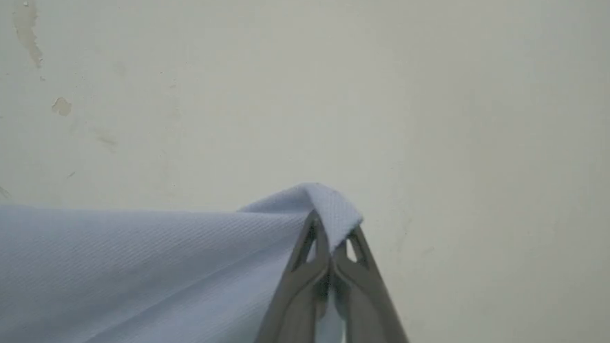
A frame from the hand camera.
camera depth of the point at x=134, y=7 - 36.4 cm
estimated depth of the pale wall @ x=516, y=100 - 38.7 cm
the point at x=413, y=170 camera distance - 39.0 cm
